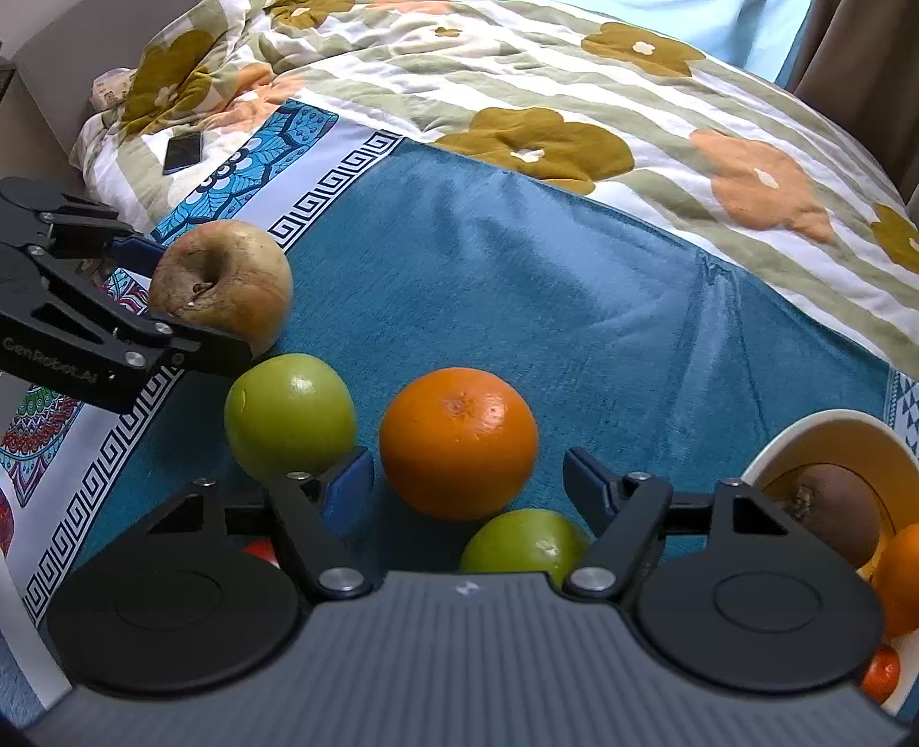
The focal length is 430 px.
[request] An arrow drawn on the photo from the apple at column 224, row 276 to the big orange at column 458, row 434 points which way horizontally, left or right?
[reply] right
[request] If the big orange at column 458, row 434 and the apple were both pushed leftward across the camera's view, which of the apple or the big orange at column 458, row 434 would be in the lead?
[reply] the apple
